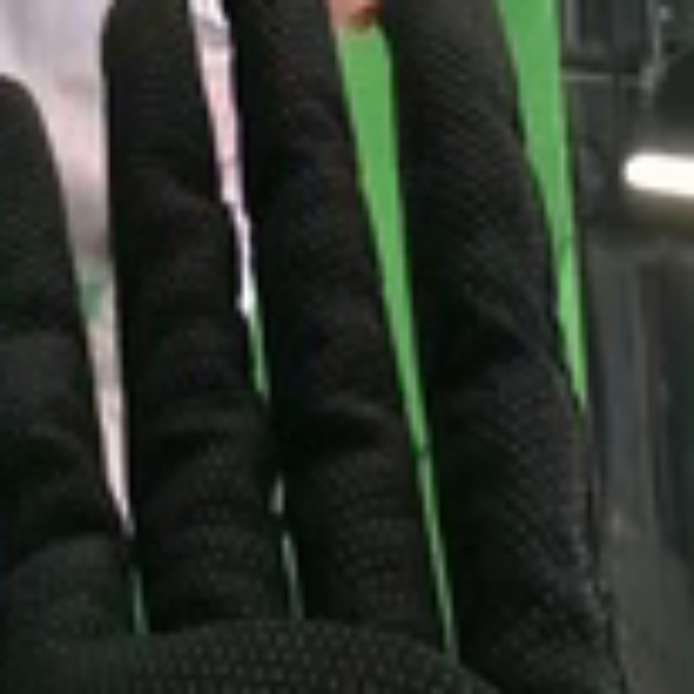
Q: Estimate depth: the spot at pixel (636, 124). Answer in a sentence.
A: From where the picture was taken, the spot at pixel (636, 124) is about 252 cm away.
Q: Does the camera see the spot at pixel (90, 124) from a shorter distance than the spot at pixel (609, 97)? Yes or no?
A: Yes
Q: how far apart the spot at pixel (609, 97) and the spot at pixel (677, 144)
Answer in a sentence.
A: Taking depth into account, the spot at pixel (609, 97) and the spot at pixel (677, 144) are 24 cm apart.
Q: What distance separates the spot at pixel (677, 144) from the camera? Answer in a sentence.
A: Looking through the camera, the spot at pixel (677, 144) is about 245 cm away.
